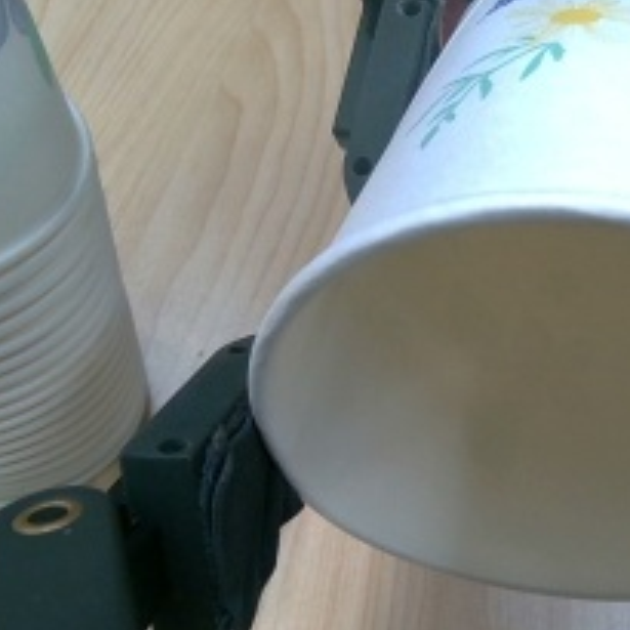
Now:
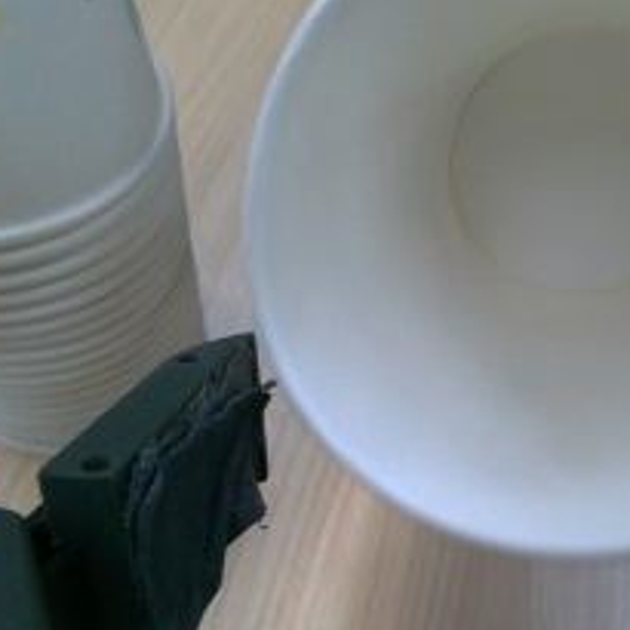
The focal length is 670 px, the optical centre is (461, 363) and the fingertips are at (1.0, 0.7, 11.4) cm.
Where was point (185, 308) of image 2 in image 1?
[121, 352]
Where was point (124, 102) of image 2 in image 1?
[41, 148]
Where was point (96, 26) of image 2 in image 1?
[6, 74]
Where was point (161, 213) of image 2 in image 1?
[88, 253]
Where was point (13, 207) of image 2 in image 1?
out of view
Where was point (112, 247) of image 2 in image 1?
[38, 291]
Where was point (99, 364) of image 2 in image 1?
[33, 411]
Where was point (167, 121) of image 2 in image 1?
[87, 162]
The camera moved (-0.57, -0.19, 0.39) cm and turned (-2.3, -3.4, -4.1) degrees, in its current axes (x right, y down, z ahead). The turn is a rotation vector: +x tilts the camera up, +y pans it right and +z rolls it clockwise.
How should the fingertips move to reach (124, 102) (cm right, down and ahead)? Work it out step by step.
Match in image 1: (41, 148)
Lens distortion: small, but there's too little parallax to triangulate reliably
Depth by eye ≈ 12.1 cm
Right of the camera = (x − centre x) × depth / focal length = (124 − 461) × 12.1 / 670 = -6.1 cm
Down from the camera = (y − centre y) × depth / focal length = (102 − 363) × 12.1 / 670 = -4.7 cm
Offset = (right, down, depth) − fingertips = (-6.1, -4.7, 12.1) − (1.0, 0.7, 11.4) = (-7.1, -5.4, 0.7) cm
Is that point where the fingertips would close? no
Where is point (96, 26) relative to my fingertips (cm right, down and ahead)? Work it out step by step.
Match in image 1: (6, 74)
Lens distortion: small
With the camera's turn undone = (6, 74) rotated by (2.3, 3.4, 4.1) degrees = (76, 23)
Shift in x = 76 − 96 = -20 px
Pixels from centre = 76 − 461 = -385 px
Depth = (focal length × move right − pixels from centre × move ahead) / shift = (670 × (-0.57) − (-385) × 0.39) / (-20) = (-381.9 − (-150.15)) / (-20) = -231.75 / (-20) = 11.6 cm
Right of the camera = (x − centre x) × depth / focal length = (96 − 461) × 11.6 / 670 = -6.3 cm
Down from the camera = (y − centre y) × depth / focal length = (26 − 363) × 11.6 / 670 = -5.8 cm
Offset = (right, down, depth) − fingertips = (-6.3, -5.8, 11.6) − (1.0, 0.7, 11.4) = (-7.3, -6.5, 0.2) cm
Is that point where the fingertips would close? no
